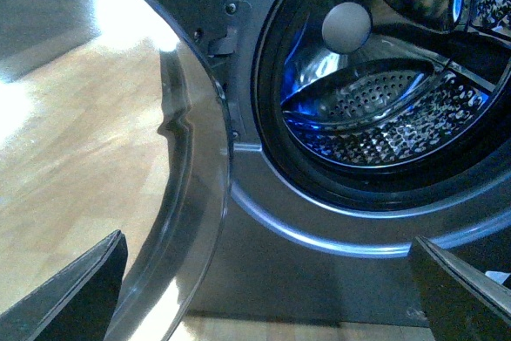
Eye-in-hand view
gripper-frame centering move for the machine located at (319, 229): right 0.120 m / down 0.256 m
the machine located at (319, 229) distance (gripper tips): 0.439 m
